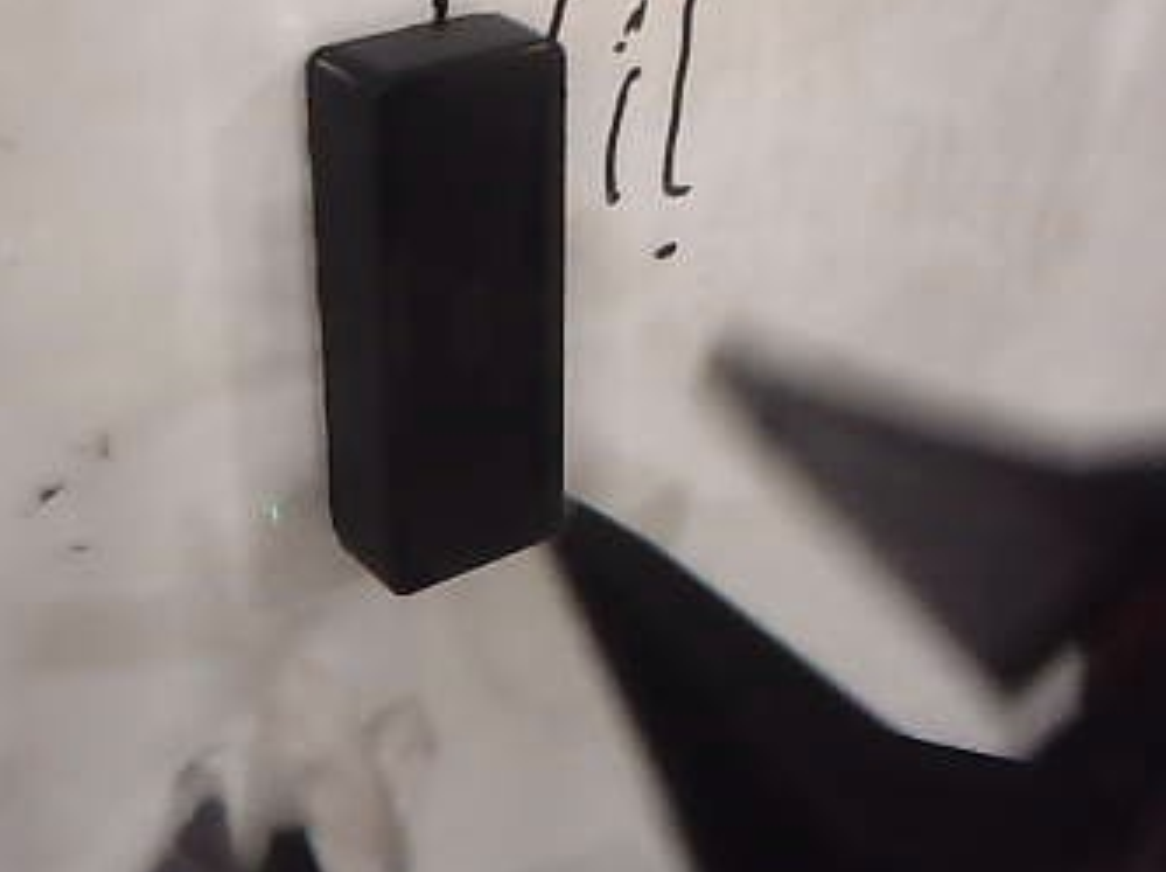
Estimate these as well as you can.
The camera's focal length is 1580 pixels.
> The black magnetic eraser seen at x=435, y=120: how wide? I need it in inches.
Roughly 2 inches.
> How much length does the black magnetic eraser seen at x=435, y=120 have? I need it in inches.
Roughly 5 inches.
